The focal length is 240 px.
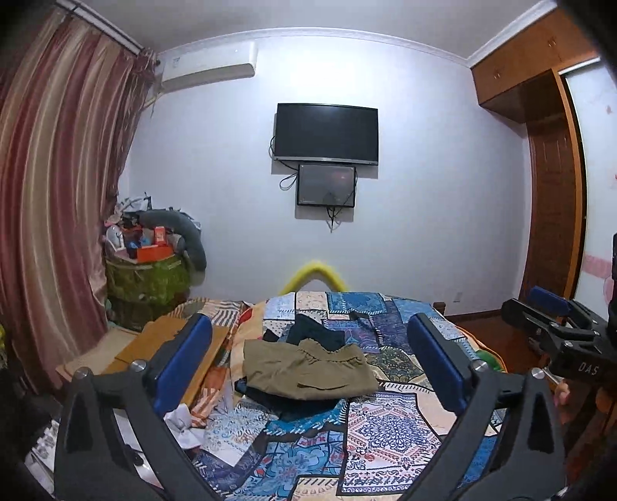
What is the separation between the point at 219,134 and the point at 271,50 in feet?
2.811

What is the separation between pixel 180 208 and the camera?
1.650 m

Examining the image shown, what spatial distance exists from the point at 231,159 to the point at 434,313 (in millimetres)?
1610

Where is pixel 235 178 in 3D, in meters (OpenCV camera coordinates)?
(-0.540, -0.511, 1.620)

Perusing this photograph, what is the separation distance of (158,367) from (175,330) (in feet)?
2.908

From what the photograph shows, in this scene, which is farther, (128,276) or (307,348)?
(128,276)

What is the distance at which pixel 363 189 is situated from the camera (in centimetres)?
163.2

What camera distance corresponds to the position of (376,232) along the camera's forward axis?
168.8cm

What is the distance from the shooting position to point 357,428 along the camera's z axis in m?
0.333

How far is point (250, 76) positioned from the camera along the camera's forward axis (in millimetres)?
1476

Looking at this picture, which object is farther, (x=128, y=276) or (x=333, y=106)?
(x=333, y=106)

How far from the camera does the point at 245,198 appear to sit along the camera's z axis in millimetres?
1647

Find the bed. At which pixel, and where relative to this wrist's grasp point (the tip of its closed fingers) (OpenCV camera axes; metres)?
(390, 428), offset (0.146, 0.294, 0.191)

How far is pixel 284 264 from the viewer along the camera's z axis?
5.666 feet

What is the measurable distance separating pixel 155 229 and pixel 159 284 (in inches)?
14.15

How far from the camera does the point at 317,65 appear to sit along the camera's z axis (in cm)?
145.8

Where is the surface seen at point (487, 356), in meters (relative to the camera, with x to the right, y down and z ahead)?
(0.560, 0.341, 0.535)

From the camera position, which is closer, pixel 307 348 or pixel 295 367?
pixel 295 367
